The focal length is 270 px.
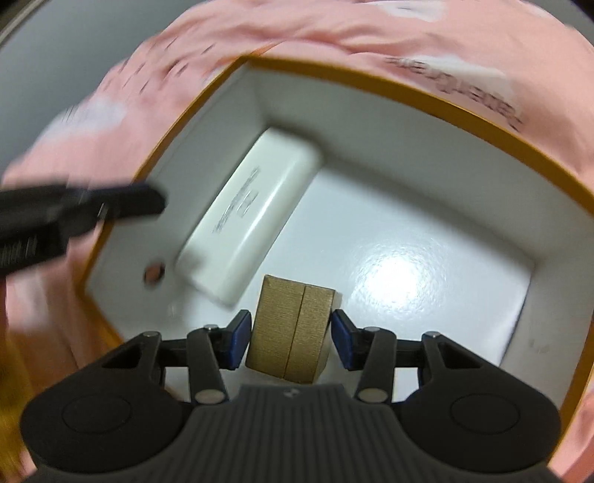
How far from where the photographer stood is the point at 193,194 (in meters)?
0.214

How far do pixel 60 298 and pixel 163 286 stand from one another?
123 millimetres

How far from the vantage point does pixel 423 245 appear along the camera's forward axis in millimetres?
213

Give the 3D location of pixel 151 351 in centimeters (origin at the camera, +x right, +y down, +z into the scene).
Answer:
(-4.3, 3.1, 7.3)

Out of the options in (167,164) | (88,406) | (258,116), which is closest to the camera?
(88,406)

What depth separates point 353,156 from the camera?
231 mm

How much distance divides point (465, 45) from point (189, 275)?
38.5 cm

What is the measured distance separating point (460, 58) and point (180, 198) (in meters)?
0.325

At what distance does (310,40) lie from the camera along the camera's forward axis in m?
0.268

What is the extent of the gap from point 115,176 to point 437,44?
0.393 m

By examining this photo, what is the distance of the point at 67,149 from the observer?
0.707 ft

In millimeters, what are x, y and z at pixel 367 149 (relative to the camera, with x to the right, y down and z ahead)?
(62, -83, 209)

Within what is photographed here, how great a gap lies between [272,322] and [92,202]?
11.0cm

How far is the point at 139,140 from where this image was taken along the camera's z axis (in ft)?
0.834

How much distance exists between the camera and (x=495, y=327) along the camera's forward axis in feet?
0.587

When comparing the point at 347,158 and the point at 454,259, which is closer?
the point at 454,259

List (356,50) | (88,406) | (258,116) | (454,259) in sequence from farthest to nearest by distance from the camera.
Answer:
(356,50), (258,116), (454,259), (88,406)

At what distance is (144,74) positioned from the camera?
0.328 m

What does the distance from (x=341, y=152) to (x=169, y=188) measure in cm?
14.8

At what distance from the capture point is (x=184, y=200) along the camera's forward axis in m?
0.208

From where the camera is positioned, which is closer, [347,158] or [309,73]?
[309,73]

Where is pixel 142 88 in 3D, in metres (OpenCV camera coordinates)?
(-0.215, -0.235, 0.308)

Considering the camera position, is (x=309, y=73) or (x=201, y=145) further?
(x=201, y=145)
